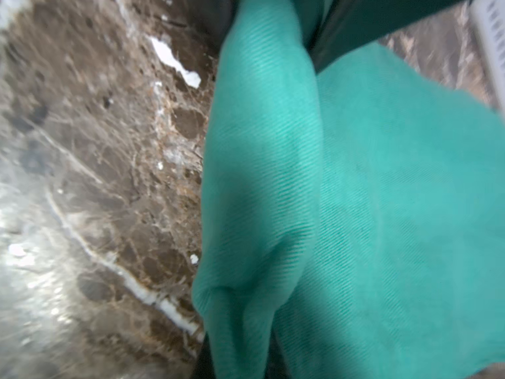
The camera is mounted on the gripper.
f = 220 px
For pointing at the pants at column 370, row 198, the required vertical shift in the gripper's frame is up.
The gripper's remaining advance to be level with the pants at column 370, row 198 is 2.1 in.
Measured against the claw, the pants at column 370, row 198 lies right.
